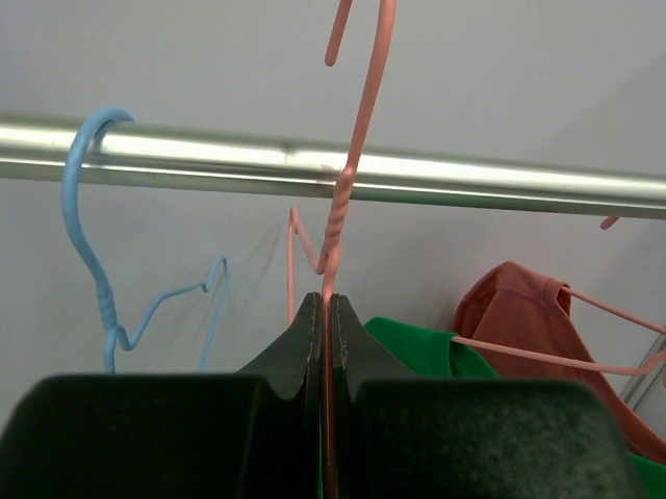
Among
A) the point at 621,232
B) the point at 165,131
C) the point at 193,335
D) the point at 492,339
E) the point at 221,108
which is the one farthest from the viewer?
the point at 621,232

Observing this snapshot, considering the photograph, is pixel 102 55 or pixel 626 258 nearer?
pixel 102 55

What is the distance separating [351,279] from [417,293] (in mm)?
97

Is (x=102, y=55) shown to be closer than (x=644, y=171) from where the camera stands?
Yes

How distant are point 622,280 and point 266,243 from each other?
585mm

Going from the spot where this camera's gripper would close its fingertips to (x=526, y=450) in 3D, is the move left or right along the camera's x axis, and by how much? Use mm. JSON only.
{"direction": "right", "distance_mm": 17}

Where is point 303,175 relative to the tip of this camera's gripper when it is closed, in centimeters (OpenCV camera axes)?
(-0.9, -4.5, -1.4)

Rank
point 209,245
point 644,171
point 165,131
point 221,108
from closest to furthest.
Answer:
point 165,131, point 221,108, point 209,245, point 644,171

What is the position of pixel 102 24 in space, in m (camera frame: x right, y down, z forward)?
(-0.154, -0.152, 0.267)

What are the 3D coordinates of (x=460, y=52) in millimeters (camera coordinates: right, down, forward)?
(114, -181, 363)

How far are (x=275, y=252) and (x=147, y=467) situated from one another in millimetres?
369

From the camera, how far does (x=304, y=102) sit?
13.26 inches

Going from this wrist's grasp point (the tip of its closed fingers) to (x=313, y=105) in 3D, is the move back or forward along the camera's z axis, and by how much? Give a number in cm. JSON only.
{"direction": "forward", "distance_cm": 19.2}

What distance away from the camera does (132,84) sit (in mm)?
289

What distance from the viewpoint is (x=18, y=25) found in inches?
9.97

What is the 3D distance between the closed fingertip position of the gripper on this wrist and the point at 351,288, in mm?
304

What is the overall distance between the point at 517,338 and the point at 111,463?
1.457 ft

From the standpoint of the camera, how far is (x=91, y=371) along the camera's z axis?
38.7cm

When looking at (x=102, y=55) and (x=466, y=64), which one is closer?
(x=102, y=55)

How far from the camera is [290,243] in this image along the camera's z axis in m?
0.39

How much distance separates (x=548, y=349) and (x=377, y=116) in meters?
0.27

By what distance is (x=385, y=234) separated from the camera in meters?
0.43

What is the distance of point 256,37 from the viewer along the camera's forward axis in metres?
0.30

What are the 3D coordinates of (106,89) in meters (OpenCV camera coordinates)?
(-0.162, -0.116, 0.285)

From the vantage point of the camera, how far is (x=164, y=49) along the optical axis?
28.6cm

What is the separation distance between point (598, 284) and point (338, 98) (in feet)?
1.72

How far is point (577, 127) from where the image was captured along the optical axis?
45.3cm
